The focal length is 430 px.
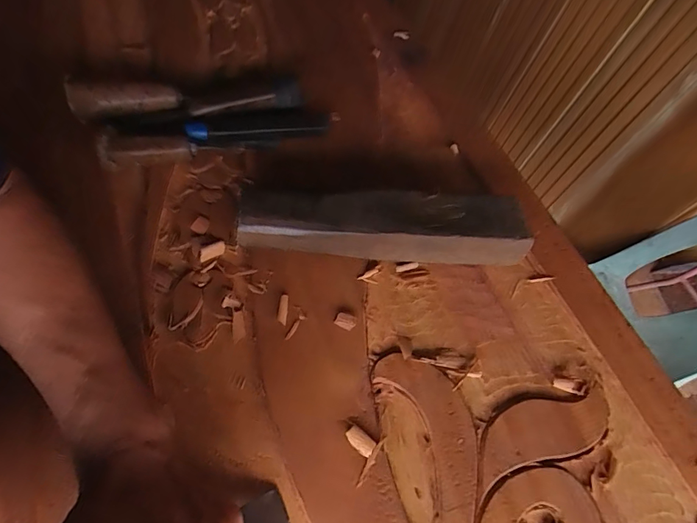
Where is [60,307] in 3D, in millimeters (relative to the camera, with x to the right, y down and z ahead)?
(-196, 31, 290)

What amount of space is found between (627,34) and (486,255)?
0.803 meters

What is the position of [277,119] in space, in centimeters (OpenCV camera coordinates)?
(-7.7, -15.5, 46.5)

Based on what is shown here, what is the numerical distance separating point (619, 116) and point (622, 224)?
0.236 meters

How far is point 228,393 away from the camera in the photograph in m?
0.344

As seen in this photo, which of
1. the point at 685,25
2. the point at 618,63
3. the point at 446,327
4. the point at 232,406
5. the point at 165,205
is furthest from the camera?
the point at 618,63

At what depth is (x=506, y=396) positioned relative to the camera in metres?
0.353

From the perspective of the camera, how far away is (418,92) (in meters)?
0.529

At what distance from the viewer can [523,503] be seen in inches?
12.37

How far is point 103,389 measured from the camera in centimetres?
28.0

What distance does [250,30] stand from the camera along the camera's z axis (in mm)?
546

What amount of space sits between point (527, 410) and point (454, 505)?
0.095m

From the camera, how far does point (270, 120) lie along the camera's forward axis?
1.521 feet

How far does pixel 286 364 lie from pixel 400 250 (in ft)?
0.464

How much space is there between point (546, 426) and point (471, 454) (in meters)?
0.068

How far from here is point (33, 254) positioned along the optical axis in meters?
0.295

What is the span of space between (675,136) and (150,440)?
3.283 feet

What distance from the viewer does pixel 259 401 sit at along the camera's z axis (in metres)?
0.342

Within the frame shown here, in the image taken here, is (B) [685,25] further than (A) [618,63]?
No

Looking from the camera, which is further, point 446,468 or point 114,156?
point 114,156

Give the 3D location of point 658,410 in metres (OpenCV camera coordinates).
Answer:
(0.255, 0.123, 0.351)

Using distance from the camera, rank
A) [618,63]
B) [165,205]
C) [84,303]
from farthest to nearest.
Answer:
[618,63], [165,205], [84,303]
